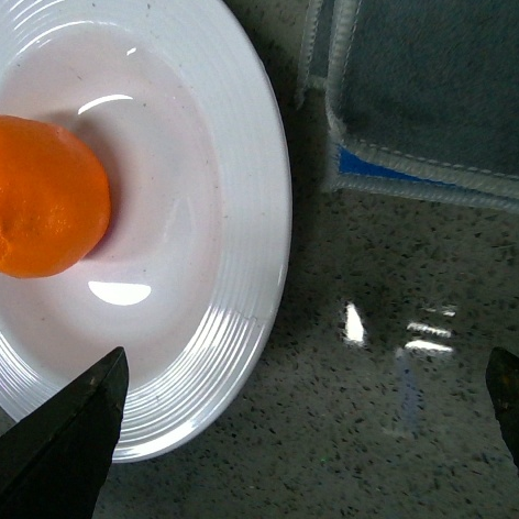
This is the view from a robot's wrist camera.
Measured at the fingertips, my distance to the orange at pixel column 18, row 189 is 5.3 in.
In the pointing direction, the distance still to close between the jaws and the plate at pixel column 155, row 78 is 4.7 in.
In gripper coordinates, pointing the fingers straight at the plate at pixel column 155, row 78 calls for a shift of 2.1 in left and 1.7 in up.
